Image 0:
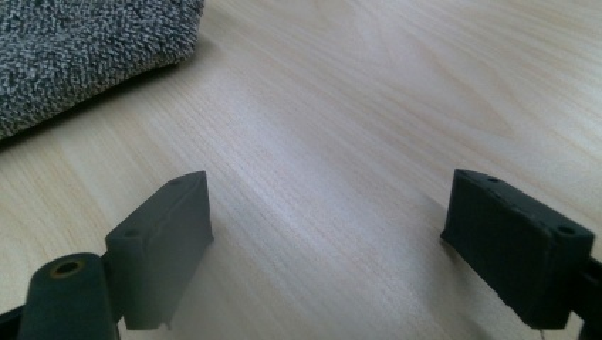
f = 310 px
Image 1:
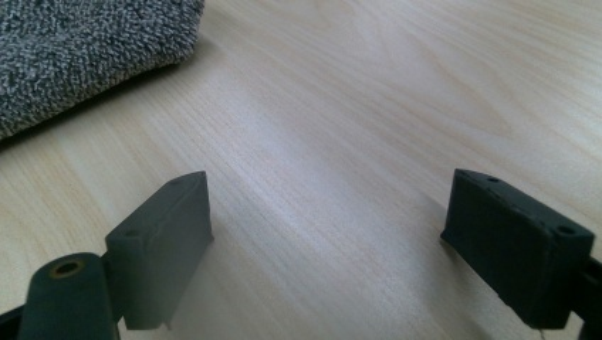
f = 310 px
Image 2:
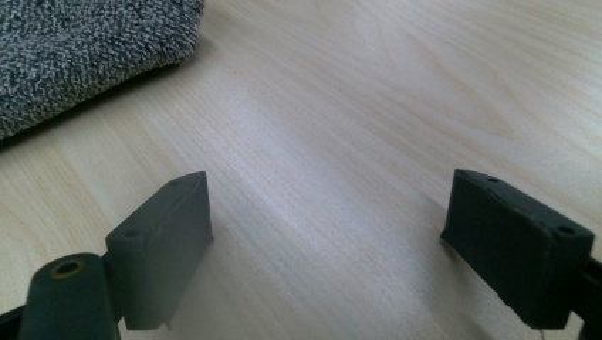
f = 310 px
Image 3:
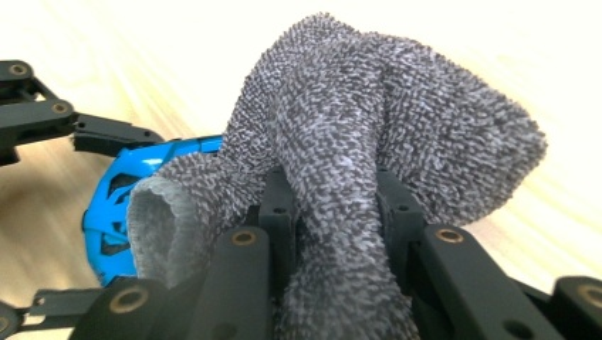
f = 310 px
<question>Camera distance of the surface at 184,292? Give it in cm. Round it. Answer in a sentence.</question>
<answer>In this image, the depth of the surface at 184,292 is roughly 6 cm.</answer>
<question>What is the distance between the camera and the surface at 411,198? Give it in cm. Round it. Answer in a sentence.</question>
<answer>Looking through the camera, the surface at 411,198 is about 8 cm away.</answer>
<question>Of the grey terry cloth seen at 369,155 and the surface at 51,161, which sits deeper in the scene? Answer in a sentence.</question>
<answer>Seen from the camera, of the grey terry cloth seen at 369,155 and the surface at 51,161 the further one is the surface at 51,161.</answer>
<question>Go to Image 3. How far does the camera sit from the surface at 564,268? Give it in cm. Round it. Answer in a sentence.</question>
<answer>The surface at 564,268 has a depth from the camera of 13 cm.</answer>
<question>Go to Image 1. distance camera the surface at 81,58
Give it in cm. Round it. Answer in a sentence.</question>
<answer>In camera coordinates, the surface at 81,58 has a depth of 11 cm.</answer>
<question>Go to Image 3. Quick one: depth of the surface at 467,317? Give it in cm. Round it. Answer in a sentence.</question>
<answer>The depth of the surface at 467,317 is 5 cm.</answer>
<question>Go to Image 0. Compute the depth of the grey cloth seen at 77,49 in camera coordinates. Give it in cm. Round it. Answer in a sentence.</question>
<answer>The distance between the lens and the grey cloth seen at 77,49 is 11 cm.</answer>
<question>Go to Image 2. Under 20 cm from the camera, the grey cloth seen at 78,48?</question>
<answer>yes</answer>
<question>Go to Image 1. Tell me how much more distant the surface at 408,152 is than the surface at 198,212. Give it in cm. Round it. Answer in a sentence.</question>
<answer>Relative to the surface at 198,212, the surface at 408,152 is further back by 4 cm.</answer>
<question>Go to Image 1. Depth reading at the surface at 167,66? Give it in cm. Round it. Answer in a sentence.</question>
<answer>The surface at 167,66 appears at a camera distance of 14 cm.</answer>
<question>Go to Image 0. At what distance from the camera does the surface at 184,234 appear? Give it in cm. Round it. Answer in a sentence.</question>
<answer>The distance from the camera to the surface at 184,234 is 7 cm.</answer>
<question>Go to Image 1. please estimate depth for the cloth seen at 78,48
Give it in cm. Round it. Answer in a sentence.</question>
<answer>The range from the camera to the cloth seen at 78,48 is 11 cm.</answer>
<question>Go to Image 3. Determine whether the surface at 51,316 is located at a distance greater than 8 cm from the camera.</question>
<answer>yes</answer>
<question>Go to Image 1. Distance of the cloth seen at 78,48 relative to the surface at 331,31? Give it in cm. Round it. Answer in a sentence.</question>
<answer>The estimated distance from the cloth seen at 78,48 to the surface at 331,31 is 11 cm.</answer>
